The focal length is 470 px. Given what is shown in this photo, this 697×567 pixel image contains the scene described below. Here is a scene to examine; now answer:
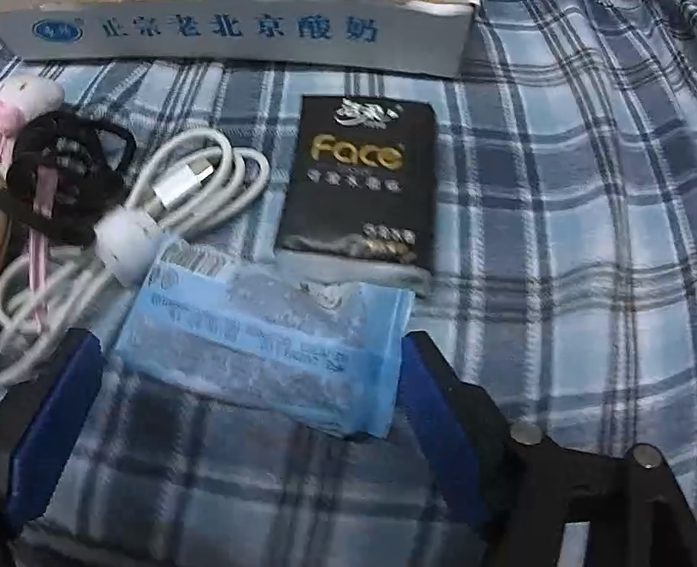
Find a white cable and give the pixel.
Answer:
(122,236)

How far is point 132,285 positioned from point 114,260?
0.013m

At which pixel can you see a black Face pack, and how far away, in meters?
(361, 181), 0.144 meters

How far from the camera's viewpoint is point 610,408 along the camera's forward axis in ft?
0.450

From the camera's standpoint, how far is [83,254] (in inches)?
5.62

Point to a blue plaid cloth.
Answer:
(628, 158)

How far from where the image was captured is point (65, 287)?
0.142 meters

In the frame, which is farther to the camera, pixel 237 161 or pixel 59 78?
pixel 59 78

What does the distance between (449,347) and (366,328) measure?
3.3 cm

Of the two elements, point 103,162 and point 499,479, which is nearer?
point 499,479

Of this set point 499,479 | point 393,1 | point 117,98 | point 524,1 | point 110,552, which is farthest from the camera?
point 524,1

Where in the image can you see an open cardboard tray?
(237, 28)

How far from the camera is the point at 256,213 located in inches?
6.45

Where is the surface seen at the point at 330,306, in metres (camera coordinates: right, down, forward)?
(-0.005, 0.006, 0.132)

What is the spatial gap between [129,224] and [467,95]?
14.5 cm

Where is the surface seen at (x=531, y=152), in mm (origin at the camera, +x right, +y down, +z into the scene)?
(76, -49, 175)

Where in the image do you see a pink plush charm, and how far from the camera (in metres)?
[14, 103], 0.156 metres

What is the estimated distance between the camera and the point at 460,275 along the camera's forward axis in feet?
0.512

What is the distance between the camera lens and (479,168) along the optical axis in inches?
6.78

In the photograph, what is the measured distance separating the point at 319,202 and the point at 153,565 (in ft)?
0.404

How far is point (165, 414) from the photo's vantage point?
0.136m

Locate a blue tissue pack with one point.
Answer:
[267, 339]

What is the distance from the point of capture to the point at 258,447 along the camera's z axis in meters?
0.134
